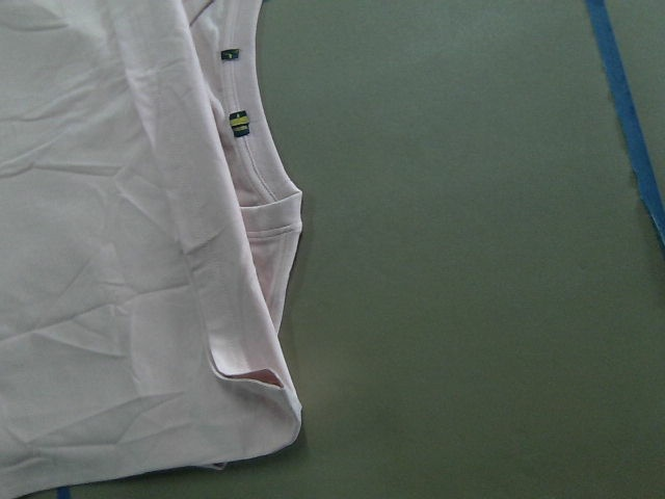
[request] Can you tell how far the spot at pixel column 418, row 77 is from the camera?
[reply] Estimated at 29.7 cm.
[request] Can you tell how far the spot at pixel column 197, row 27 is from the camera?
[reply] Estimated at 33.2 cm.
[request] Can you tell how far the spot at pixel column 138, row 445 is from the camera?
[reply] Estimated at 31.1 cm.
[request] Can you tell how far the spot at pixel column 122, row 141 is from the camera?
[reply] Estimated at 33.5 cm.
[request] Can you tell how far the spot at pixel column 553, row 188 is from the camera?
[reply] Estimated at 27.5 cm.
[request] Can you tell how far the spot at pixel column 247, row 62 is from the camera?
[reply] Estimated at 32.2 cm.
